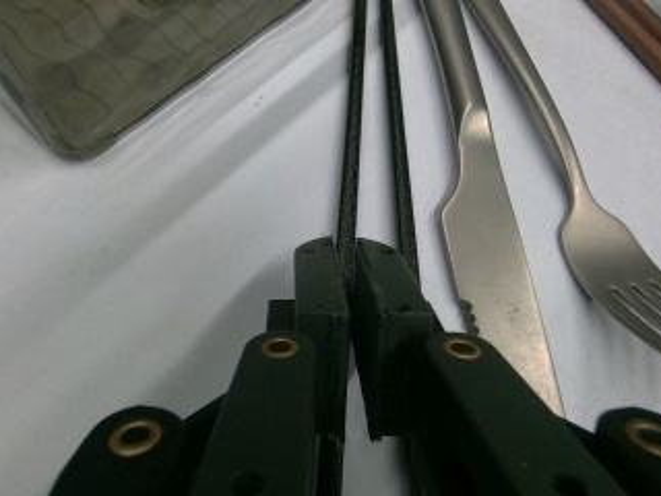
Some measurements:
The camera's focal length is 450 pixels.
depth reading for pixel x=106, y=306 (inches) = 4.3
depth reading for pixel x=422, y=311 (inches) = 3.0
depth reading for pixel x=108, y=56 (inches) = 4.1
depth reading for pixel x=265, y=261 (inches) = 4.7
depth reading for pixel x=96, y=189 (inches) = 4.8
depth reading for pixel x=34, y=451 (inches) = 3.7
